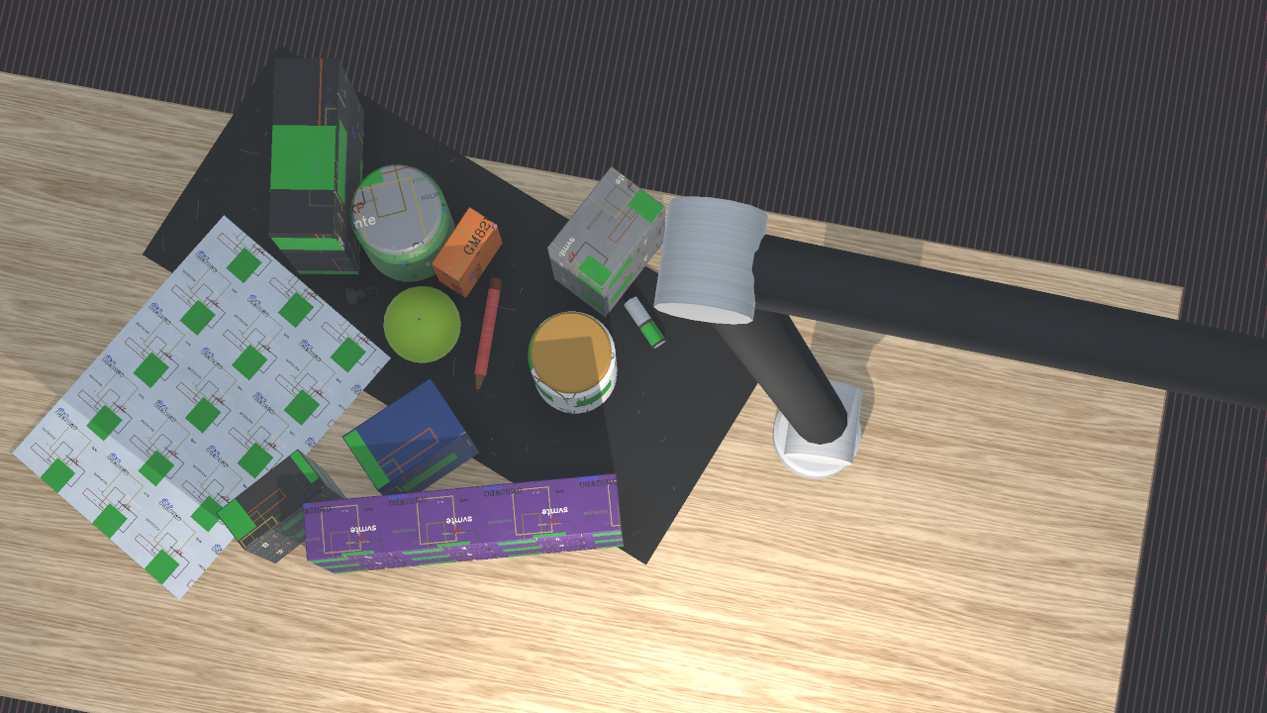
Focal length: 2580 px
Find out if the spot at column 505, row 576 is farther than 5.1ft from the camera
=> yep
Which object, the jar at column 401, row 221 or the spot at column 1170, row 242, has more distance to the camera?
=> the spot at column 1170, row 242
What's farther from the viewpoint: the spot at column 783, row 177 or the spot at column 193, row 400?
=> the spot at column 783, row 177
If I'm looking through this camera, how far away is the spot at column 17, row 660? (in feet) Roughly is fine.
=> 8ft
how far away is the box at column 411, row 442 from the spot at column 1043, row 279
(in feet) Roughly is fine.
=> 2ft
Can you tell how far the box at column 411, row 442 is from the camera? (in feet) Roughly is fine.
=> 7ft
